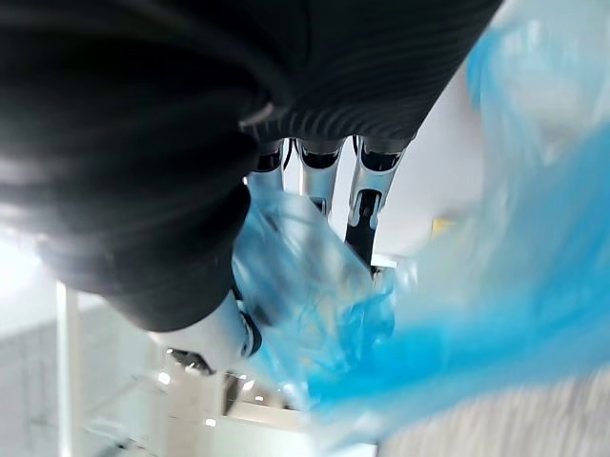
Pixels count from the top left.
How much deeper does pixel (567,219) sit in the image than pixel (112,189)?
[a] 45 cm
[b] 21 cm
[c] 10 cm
c
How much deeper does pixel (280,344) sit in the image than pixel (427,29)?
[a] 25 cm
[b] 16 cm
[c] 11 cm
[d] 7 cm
c
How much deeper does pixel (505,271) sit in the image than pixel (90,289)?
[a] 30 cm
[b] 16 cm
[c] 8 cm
c
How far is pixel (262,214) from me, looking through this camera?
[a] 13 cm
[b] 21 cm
a
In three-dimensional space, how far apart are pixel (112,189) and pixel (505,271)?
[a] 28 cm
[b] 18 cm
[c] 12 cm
b
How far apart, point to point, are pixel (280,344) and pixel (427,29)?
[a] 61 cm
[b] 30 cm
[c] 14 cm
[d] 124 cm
c
